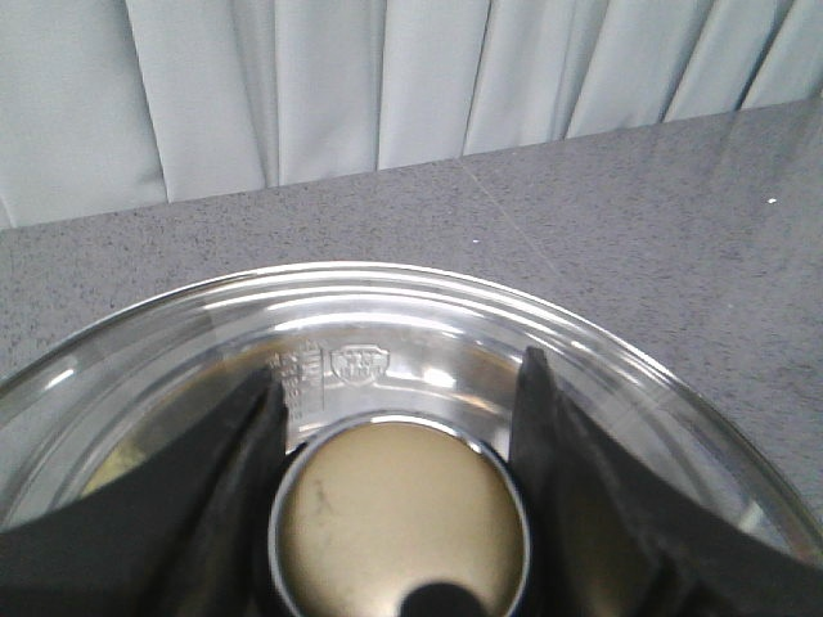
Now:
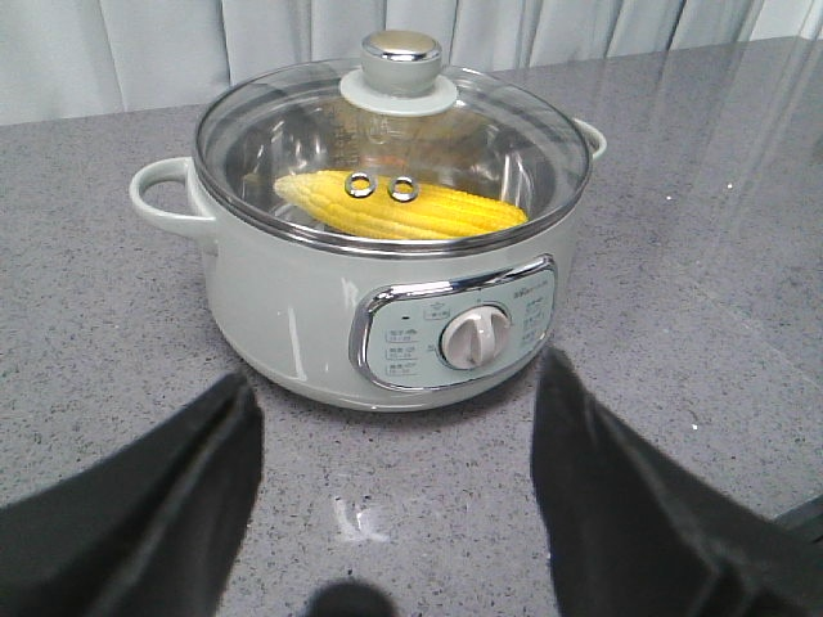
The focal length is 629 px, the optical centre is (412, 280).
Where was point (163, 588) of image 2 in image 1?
on the gripper
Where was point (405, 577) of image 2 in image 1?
out of view
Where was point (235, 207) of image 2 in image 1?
out of view
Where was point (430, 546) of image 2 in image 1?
out of view
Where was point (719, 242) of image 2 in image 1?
out of view
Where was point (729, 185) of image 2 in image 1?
out of view
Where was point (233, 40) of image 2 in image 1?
[163, 131]
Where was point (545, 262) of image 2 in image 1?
out of view
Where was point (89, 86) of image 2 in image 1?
out of view
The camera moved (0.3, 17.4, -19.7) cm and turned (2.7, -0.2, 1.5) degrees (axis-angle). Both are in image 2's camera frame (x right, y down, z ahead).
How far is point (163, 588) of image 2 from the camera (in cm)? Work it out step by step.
Same point in image 1: it moves with the camera, so can't triangulate
Depth ≈ 7.7 cm
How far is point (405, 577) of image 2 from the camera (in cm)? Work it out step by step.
Same point in image 1: out of view, so can't triangulate
Depth ≈ 31.5 cm
